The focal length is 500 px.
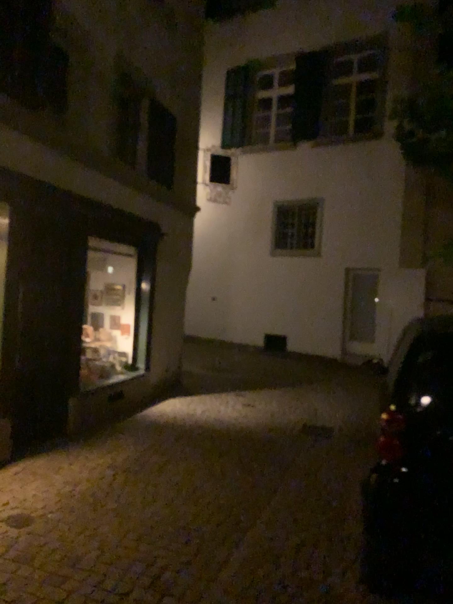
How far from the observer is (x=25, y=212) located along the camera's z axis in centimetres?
430

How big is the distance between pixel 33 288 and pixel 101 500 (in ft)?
6.48

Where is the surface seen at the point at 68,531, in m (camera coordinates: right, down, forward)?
(-1.00, 1.50, 3.17)

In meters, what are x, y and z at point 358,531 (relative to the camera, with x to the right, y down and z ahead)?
(0.94, 1.67, 3.51)

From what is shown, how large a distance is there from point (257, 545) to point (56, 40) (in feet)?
14.3

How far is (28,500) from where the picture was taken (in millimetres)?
3529

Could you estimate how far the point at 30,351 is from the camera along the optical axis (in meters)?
4.51

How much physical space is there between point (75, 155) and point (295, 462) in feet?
12.0

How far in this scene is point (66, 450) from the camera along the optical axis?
180 inches

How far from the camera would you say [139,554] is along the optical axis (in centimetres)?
301

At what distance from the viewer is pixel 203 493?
3965 millimetres

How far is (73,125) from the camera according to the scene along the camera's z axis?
4.74 m

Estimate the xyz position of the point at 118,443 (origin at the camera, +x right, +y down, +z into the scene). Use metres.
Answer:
(-1.06, 1.46, 4.91)

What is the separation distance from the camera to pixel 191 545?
3.17 meters

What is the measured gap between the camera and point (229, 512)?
3676mm
